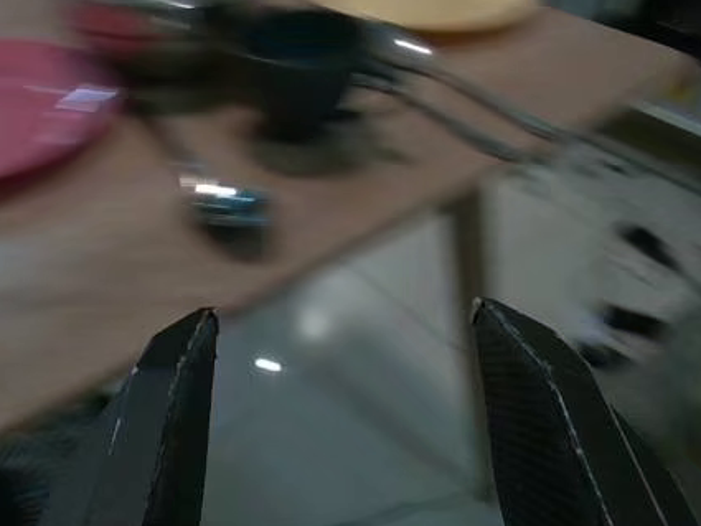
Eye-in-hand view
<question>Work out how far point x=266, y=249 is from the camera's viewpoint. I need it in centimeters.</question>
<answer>approx. 37 cm</answer>
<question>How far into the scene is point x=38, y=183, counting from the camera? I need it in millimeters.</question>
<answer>approx. 405 mm</answer>
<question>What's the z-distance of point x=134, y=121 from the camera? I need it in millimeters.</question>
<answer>approx. 466 mm</answer>
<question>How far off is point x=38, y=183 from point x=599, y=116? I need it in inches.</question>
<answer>approx. 16 in</answer>
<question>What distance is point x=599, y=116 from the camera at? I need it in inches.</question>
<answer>approx. 20 in</answer>
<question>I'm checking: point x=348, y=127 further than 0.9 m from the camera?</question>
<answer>no</answer>
